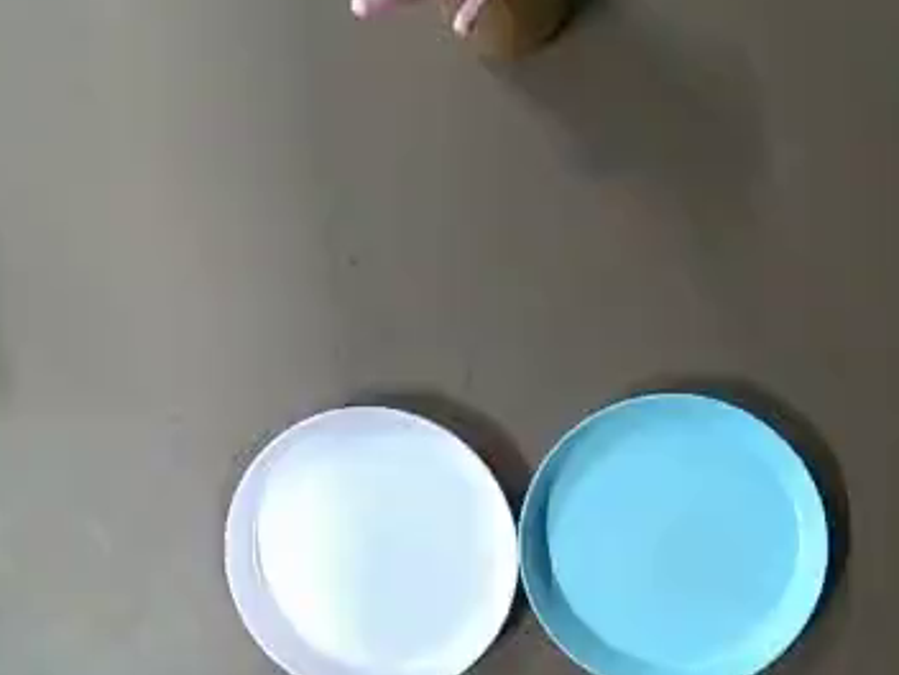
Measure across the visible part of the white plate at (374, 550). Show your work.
Physical size ≈ 18.4 cm
Edge pixels: (226, 554), (517, 554)
Size in pixels = 517 − 226 = 291 px
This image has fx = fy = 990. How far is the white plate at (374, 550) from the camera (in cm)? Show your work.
Depth = focal length × physical size / size in pixels = 990 × 18.4 / 291 = 62.6 cm
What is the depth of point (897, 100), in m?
0.571
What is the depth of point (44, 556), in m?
0.651
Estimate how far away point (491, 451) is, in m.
0.613
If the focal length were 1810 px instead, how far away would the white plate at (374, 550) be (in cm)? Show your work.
Depth = focal length × physical size / size in pixels = 1810 × 18.4 / 291 = 114.4 cm
